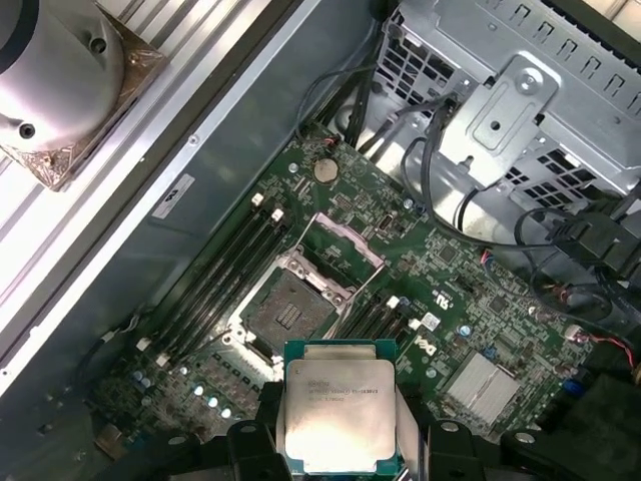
Along the viewing direction, how far away is the cpu at [336, 415]?
Answer:
15 centimetres, roughly.
Could you estimate how far the cover at [353, 236] is from the camera?
Answer:
It's roughly 33 centimetres from the lens.
How far is the socket at [291, 310] away from the cpu at [336, 415]?
Answer:
I'd say 18 centimetres.
